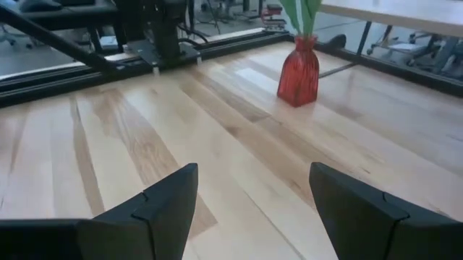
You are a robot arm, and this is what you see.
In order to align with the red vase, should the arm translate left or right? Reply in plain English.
Right.

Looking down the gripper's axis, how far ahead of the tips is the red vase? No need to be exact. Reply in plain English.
The red vase is 29 cm ahead.

